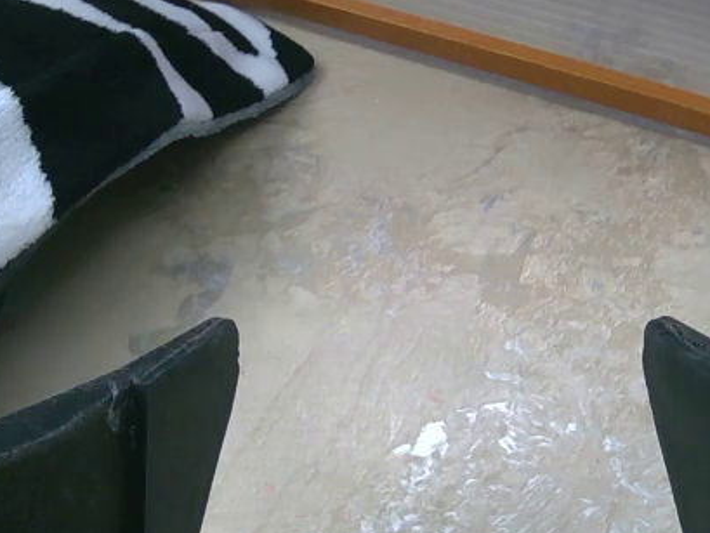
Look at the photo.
**Q: distance between the spot at (98,33) and the spot at (285,230)? Give it in inches.**
about 4 inches

**Q: distance between the spot at (707,25) and the spot at (84,136)? Give it in inches.**
about 13 inches

**Q: distance between the spot at (561,35) and the spot at (207,289)? Give it in inches.**
about 10 inches

**The spot at (707,25) is how far from the camera? Give it in inches.**
about 15 inches

**does the camera sit more than 20 inches from the spot at (594,221)
Return a boolean.**
false

**What depth does the camera see the spot at (207,289) at? Give it in inches.**
about 12 inches

**Looking at this photo, what's the depth of the spot at (98,33)? Give it in inches.**
about 10 inches

